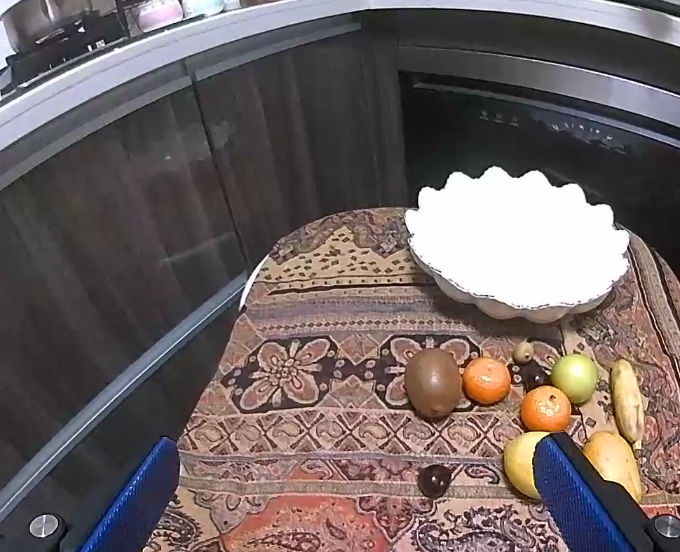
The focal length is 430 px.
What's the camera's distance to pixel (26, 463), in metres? Approx. 0.432 metres
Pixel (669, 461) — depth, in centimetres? Approx. 28.6 centimetres
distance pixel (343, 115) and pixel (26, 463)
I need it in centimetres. Approx. 76.4 centimetres
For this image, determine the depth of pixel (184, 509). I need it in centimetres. Approx. 32.3 centimetres
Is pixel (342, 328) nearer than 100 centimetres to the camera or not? Yep
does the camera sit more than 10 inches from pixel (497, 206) Yep
